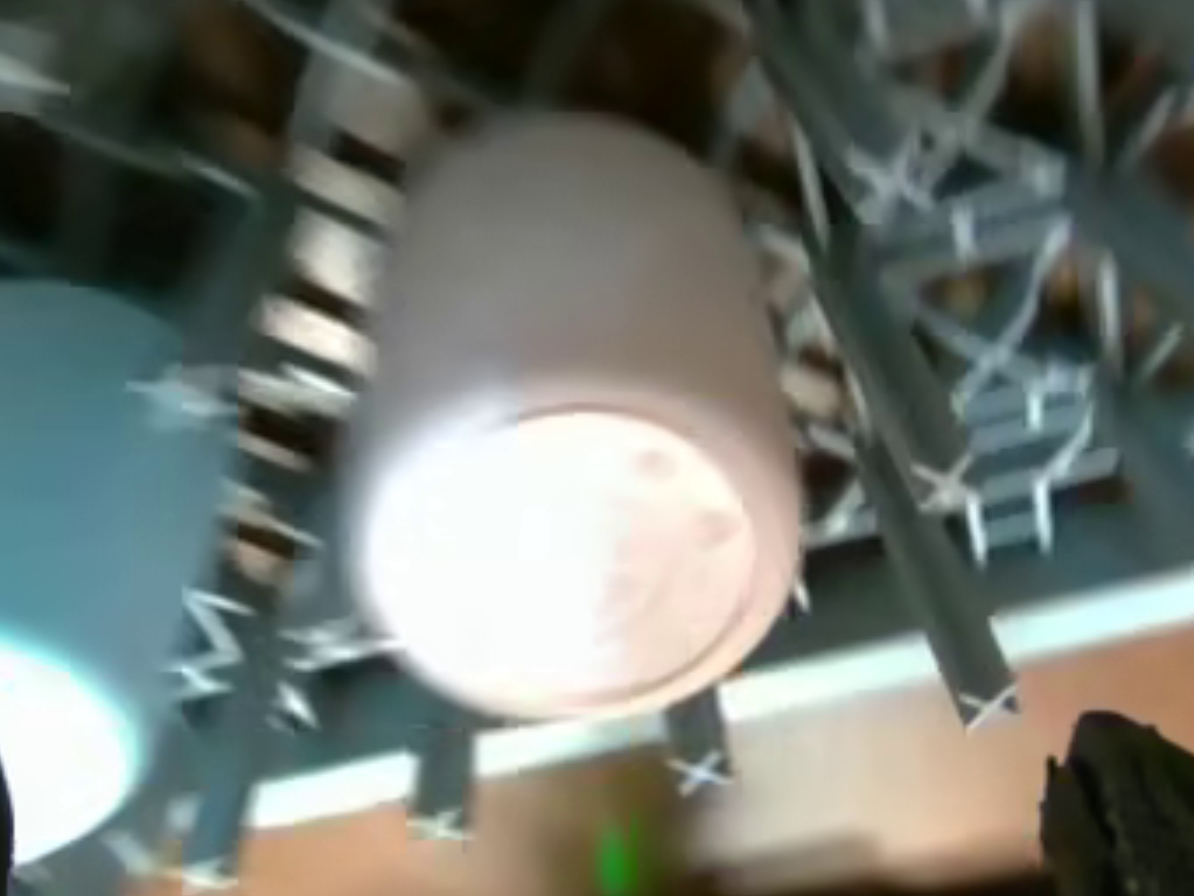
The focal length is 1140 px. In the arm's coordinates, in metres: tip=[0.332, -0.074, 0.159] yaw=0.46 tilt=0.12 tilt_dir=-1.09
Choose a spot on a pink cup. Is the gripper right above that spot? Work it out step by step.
Pink cup: pixel (554, 442)
Going straight down, the gripper lands at: (507, 478)
Offset right in the picture ≈ 0.005 m
Offset up in the picture ≈ 0.005 m
Picture right, in the arm's axes = (cos(yaw), sin(yaw)) = (cos(0.46), sin(0.46)) = (0.896, 0.444)
Picture up, in the arm's axes = (-sin(yaw), cos(yaw)) = (-0.444, 0.896)
Move = offset right * picture right + offset up * picture up = 0.005 * (0.896, 0.444) + 0.005 * (-0.444, 0.896) = (0.002, 0.007) m
Target = tip + move = (0.332, -0.074) + (0.002, 0.007) = (0.334, -0.067) m
Length of the move = sqrt(0.002^2 + 0.007^2) = 0.007 m
Lined up (within 0.02 m)? 0.007 < 0.02, so yes
